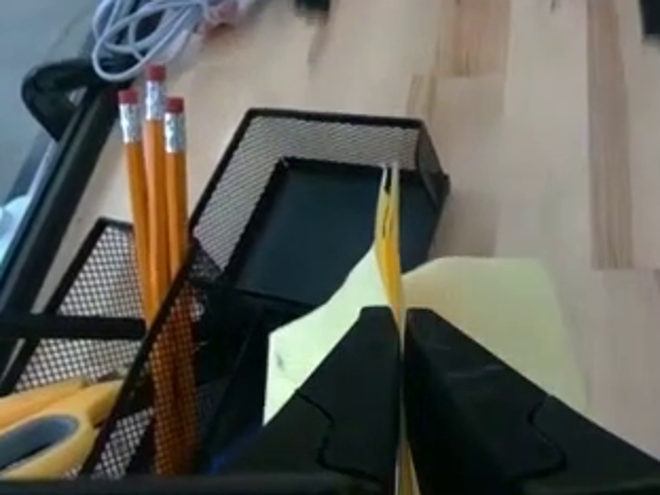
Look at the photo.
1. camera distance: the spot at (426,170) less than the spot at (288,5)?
Yes.
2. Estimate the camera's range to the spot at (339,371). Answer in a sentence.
From the viewpoint of this photo, the spot at (339,371) is 8.1 centimetres away.
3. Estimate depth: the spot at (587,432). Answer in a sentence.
The spot at (587,432) is at a depth of 6.6 centimetres.
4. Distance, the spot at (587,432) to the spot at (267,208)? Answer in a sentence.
Between the spot at (587,432) and the spot at (267,208), the distance is 33.0 centimetres.
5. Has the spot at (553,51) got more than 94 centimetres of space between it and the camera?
No.
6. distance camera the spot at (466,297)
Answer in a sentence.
The camera is separated from the spot at (466,297) by 14.3 centimetres.
